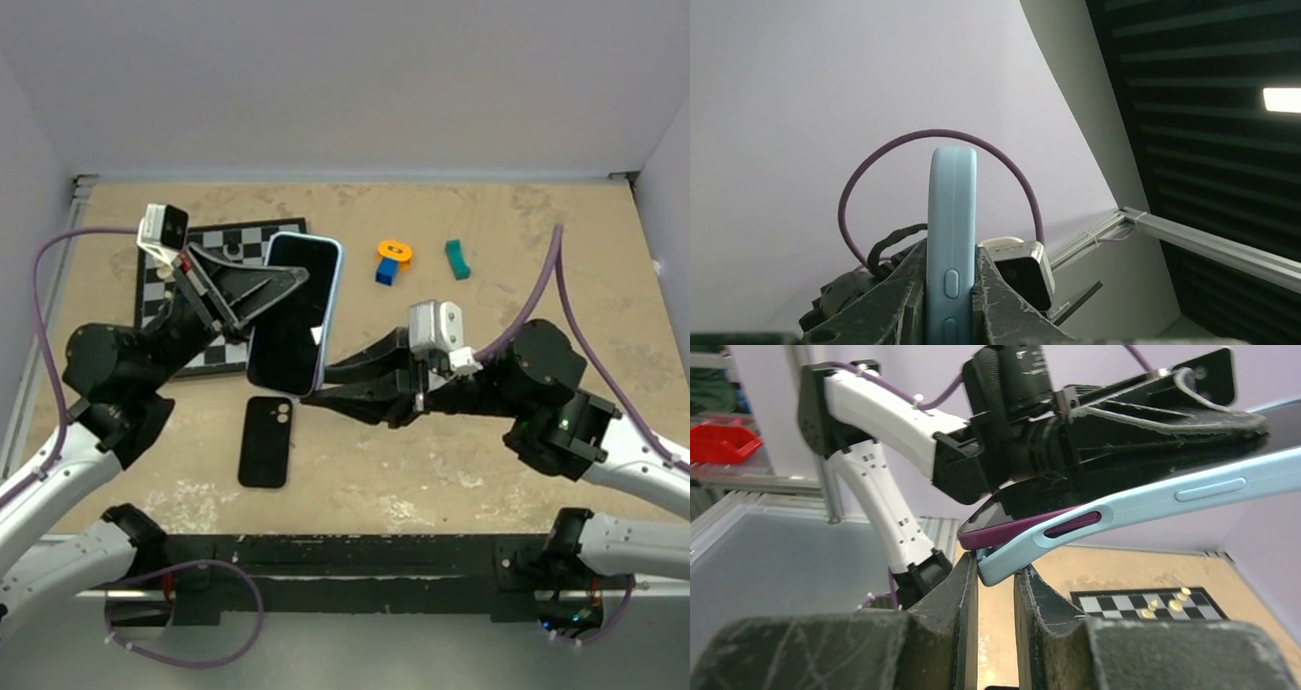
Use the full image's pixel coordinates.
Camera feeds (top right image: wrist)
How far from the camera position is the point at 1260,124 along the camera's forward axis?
211.6cm

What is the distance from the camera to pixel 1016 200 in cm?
88.4

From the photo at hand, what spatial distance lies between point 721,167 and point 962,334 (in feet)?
2.394

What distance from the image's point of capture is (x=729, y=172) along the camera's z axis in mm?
676

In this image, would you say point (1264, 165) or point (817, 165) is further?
point (1264, 165)

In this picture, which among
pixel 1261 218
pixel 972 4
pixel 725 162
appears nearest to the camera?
pixel 725 162

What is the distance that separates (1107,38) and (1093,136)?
1.968 ft

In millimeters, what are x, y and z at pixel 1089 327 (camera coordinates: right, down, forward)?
(662, 1105, 2985)

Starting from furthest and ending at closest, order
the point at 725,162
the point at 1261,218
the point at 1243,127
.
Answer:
the point at 1261,218
the point at 1243,127
the point at 725,162

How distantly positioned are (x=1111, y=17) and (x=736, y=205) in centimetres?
232.7

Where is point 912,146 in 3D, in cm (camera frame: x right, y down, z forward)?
(-15.9, -5.0, 79.4)

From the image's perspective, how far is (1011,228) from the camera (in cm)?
88.3

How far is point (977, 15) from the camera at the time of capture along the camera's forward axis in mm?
818

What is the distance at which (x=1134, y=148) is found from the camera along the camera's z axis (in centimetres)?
287.6

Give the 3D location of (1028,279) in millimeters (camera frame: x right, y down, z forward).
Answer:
(21, 69, 268)

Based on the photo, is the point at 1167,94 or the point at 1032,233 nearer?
the point at 1032,233

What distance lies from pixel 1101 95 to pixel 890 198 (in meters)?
2.125

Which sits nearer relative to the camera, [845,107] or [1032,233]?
[845,107]

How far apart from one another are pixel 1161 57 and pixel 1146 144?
2.051 feet

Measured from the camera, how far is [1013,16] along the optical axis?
0.851m

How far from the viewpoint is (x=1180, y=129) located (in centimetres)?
251.0

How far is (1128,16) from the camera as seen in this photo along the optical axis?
7.850 feet

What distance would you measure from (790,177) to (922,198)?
0.242 m
